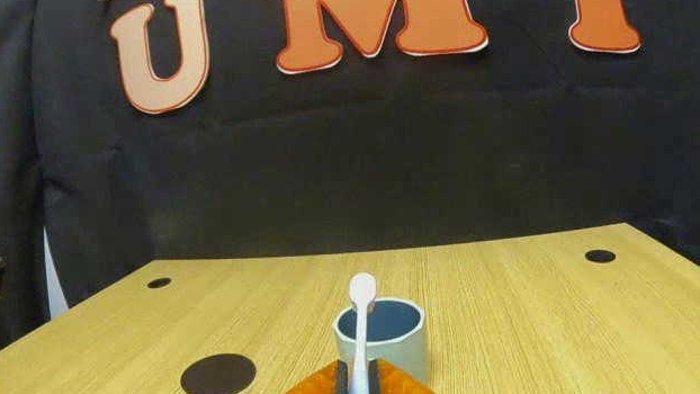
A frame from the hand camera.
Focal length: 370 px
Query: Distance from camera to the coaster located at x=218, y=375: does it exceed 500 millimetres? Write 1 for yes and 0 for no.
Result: 0
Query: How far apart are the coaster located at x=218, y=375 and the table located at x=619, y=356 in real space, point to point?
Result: 429 millimetres
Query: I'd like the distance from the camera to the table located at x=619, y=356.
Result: 251 millimetres
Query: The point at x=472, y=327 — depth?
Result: 383 millimetres
